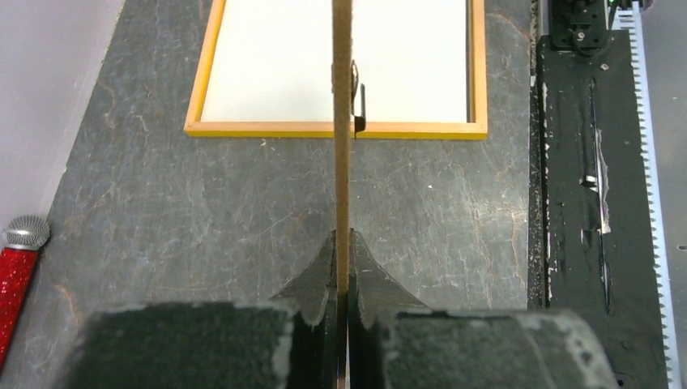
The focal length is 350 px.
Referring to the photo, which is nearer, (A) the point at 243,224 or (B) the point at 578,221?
(B) the point at 578,221

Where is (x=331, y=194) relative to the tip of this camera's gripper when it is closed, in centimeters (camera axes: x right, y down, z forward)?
(-2.2, -2.0, 33.6)

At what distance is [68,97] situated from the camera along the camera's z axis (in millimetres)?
574

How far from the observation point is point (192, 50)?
1.931ft

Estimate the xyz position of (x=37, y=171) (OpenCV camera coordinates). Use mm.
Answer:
(-483, -38, 538)

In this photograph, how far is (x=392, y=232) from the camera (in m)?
0.459

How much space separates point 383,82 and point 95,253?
0.494 m

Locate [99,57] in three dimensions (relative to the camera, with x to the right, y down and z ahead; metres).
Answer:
(-0.440, -0.245, 0.611)

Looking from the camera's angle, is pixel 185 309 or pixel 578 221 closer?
pixel 185 309

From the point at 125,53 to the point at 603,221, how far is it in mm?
778

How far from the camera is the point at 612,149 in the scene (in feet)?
1.451

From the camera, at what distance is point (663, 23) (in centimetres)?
47.9

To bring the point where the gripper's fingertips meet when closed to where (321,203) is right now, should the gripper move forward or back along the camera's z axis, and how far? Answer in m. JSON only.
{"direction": "forward", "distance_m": 0.334}

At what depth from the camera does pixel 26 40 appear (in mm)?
511

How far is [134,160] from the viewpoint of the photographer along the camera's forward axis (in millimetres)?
547

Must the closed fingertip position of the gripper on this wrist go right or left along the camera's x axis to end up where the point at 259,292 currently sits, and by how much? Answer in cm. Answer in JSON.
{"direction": "left", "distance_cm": 11.7}

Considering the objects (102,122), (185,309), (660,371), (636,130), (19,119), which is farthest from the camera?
(102,122)

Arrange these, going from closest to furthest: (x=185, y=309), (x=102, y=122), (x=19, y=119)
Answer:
(x=185, y=309)
(x=19, y=119)
(x=102, y=122)

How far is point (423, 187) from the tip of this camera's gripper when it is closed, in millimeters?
336

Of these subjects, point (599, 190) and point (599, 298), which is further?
point (599, 190)

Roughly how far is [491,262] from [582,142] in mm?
200

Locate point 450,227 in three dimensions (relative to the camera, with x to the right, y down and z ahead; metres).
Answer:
(0.129, 0.040, 0.450)

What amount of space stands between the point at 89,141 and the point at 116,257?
0.686 feet

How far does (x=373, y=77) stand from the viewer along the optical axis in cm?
51.8

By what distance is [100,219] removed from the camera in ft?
1.732

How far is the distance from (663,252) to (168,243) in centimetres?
63.2

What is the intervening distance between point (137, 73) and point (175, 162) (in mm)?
193
